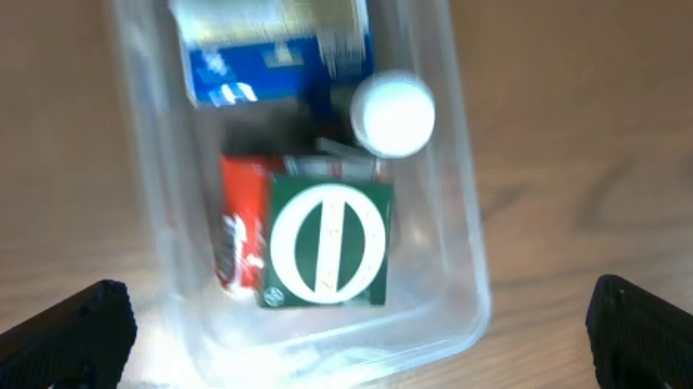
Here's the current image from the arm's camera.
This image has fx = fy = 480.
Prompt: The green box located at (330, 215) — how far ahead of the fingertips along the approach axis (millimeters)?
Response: 117

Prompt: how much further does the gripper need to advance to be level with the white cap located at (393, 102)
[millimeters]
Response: 100

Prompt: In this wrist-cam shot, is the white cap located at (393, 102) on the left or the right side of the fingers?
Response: right

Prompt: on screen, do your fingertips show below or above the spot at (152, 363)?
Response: Above.

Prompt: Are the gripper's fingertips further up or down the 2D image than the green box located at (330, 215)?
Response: Down.

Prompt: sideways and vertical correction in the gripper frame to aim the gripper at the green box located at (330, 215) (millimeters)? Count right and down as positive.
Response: -8, 63

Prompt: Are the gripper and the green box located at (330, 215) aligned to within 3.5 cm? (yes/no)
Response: No.

